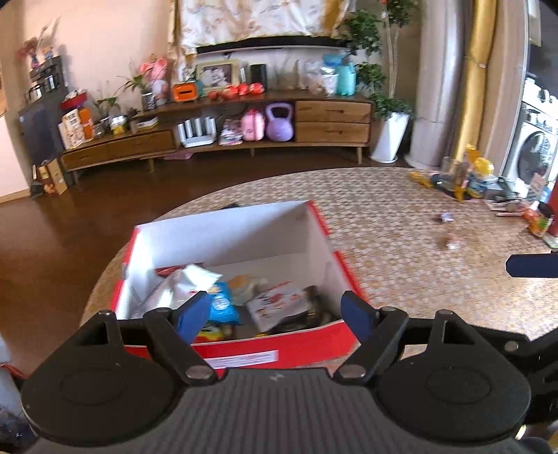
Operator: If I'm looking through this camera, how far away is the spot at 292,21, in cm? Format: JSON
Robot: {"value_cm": 128.2}
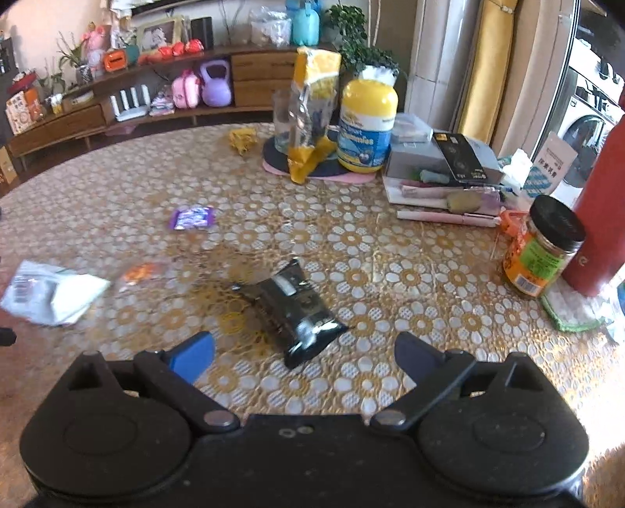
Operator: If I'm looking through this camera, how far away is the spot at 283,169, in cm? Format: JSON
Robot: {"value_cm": 34.1}
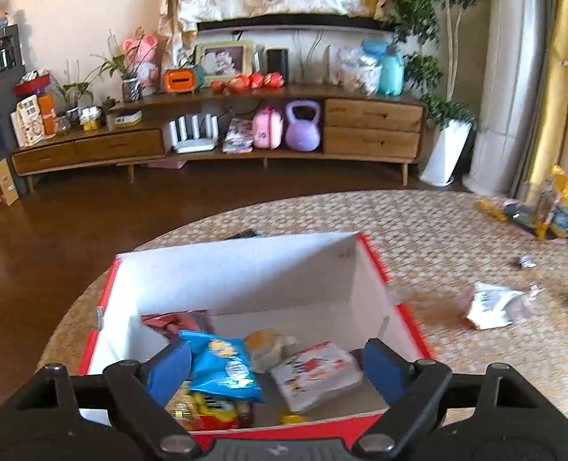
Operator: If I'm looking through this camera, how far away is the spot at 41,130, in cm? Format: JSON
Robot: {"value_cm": 174.2}
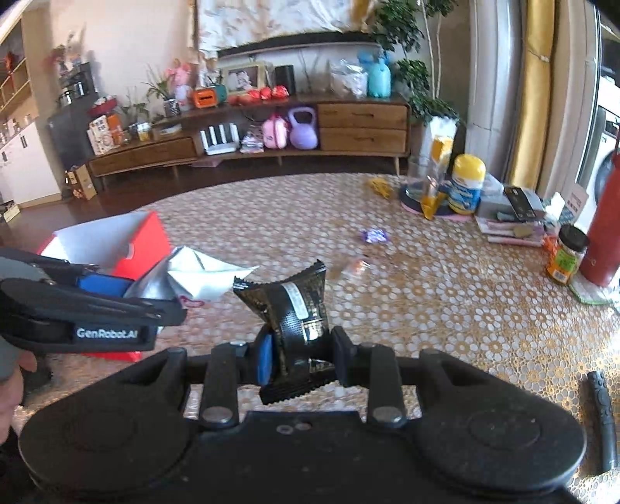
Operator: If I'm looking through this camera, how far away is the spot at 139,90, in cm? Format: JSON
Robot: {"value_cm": 177.1}
